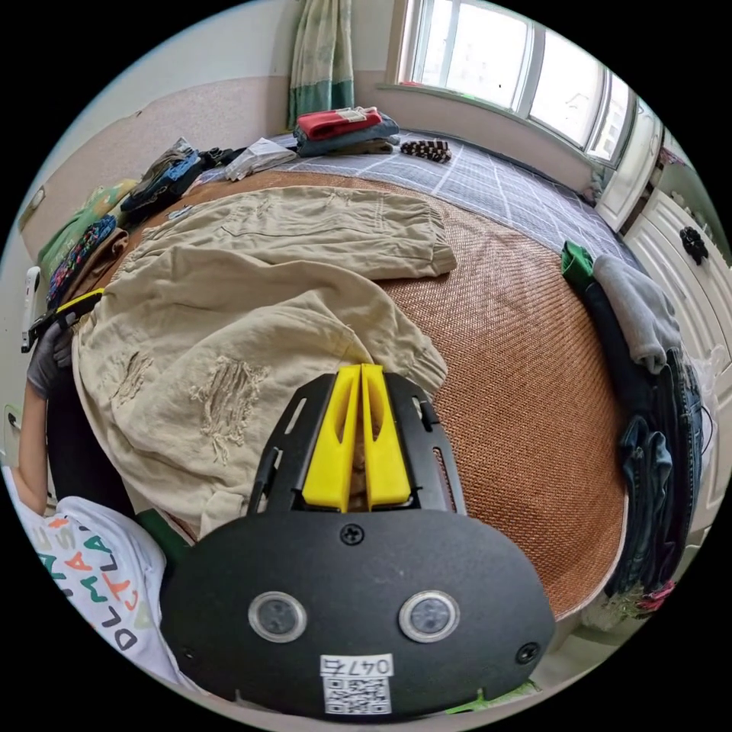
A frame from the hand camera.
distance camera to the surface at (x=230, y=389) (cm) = 17.8
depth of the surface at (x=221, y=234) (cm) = 29.4
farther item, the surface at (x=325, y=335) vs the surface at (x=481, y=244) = surface at (x=481, y=244)
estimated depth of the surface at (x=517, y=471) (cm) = 18.7
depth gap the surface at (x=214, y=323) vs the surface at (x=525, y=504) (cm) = 4.7
